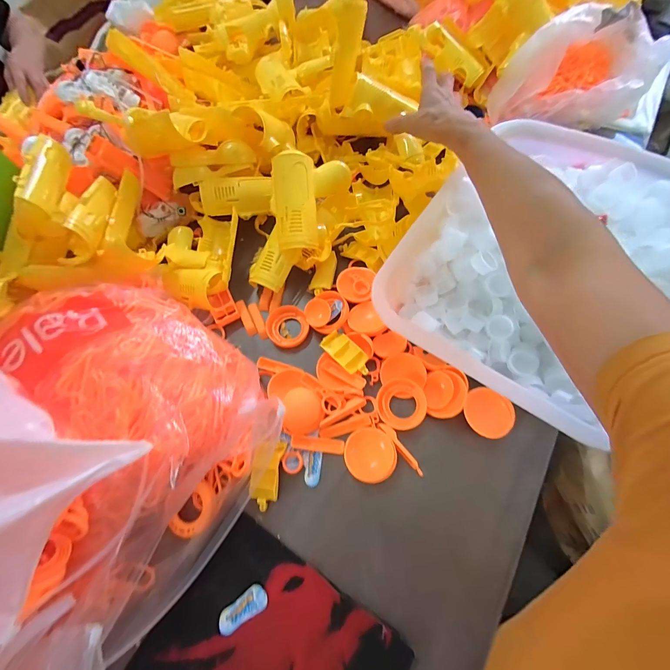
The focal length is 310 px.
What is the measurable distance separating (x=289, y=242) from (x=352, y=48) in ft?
1.046

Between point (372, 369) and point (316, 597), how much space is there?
0.246 m

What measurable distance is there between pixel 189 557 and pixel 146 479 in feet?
0.330

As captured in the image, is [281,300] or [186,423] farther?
[281,300]

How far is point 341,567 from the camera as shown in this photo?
323 mm

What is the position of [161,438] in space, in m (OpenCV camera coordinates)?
(-0.172, 0.103, 0.311)

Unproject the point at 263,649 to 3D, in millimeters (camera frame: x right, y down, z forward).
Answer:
(-69, 305, 304)

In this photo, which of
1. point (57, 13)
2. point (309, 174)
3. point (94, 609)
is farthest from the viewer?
point (57, 13)

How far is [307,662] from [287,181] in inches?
20.54

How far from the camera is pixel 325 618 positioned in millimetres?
307

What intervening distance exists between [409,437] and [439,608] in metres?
0.159

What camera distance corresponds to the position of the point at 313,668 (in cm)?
29.4

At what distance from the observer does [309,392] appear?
384mm

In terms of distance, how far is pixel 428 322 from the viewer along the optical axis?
0.369 m

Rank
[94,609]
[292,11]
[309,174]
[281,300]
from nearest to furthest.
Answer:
[94,609], [309,174], [281,300], [292,11]

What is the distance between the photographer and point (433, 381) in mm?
376

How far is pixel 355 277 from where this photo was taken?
443mm

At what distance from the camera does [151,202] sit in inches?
19.04

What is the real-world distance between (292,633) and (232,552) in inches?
3.70

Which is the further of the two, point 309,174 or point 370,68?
point 370,68

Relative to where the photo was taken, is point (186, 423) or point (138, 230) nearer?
point (186, 423)

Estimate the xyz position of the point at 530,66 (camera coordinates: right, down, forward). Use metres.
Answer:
(0.317, -0.435, 0.507)

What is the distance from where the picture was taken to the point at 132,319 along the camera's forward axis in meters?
0.362
